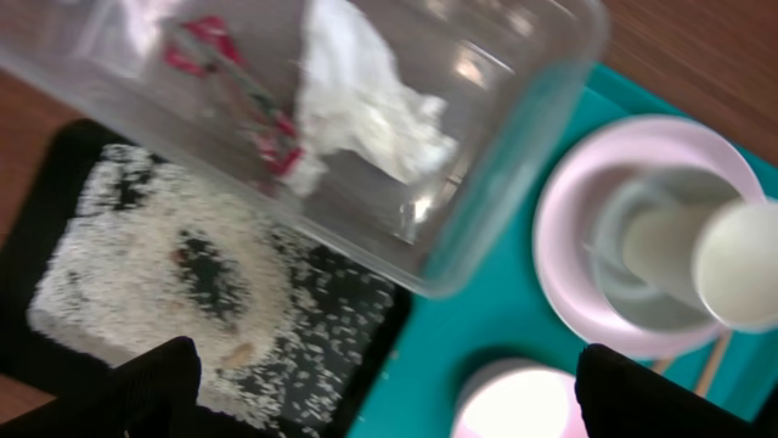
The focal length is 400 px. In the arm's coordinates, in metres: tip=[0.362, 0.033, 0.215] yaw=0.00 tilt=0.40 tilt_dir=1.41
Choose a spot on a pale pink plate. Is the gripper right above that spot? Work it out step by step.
Pale pink plate: at (647, 141)
Where the gripper would land: (373, 268)
Offset right in the image ~ 0.219 m
Offset up in the image ~ 0.083 m
Image right, in the arm's axes = (cos(yaw), sin(yaw)) = (cos(0.00), sin(0.00)) = (1.000, 0.000)
Image up, in the arm's axes = (-sin(yaw), cos(yaw)) = (0.000, 1.000)
Move = offset right * image right + offset up * image up = 0.219 * (1.000, 0.000) + 0.083 * (0.000, 1.000) = (0.219, 0.083) m
New position = tip + move = (0.362, 0.033) + (0.219, 0.083) = (0.581, 0.116) m
Distance to move = sqrt(0.219**2 + 0.083**2) = 0.234 m
Lined up (within 0.02 m)? 0.234 >= 0.02, so no
